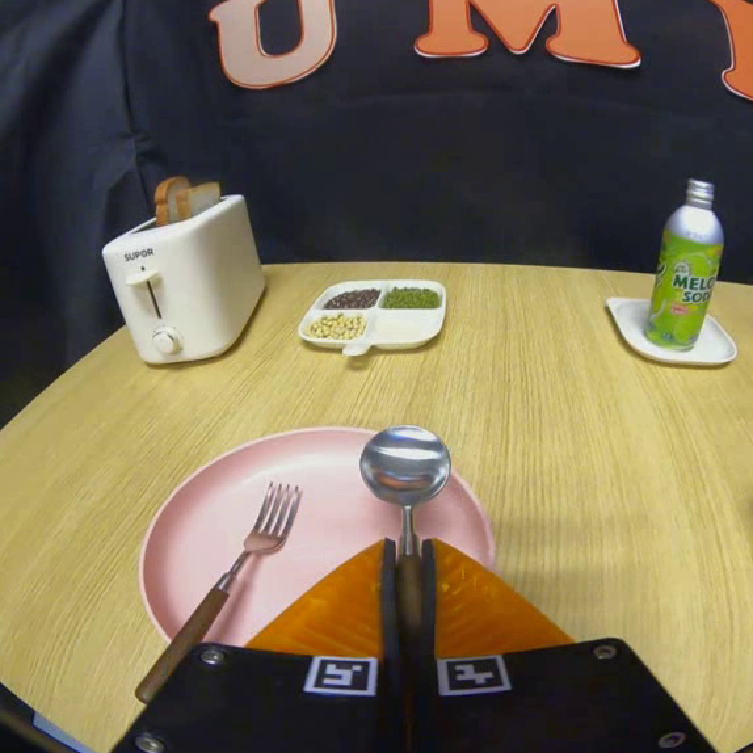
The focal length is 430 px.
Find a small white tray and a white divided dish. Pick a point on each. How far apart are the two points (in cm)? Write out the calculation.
Small white tray: at (709, 348), depth ≈ 38.9 cm
White divided dish: at (374, 315), depth ≈ 47.8 cm
Gap across the image ≈ 36.8 cm
Depth gap = 47.8 - 38.9 = 8.9 cm
Total distance = sqrt(gap across the image^2 + depth gap^2) = sqrt(36.8^2 + 8.9^2) = 37.9 cm
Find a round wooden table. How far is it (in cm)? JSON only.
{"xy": [581, 468], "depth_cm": 28.0}
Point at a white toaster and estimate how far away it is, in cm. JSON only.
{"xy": [185, 282], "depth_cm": 38.3}
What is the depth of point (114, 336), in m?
0.531
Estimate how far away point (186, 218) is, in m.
0.401
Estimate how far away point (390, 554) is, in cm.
12.7
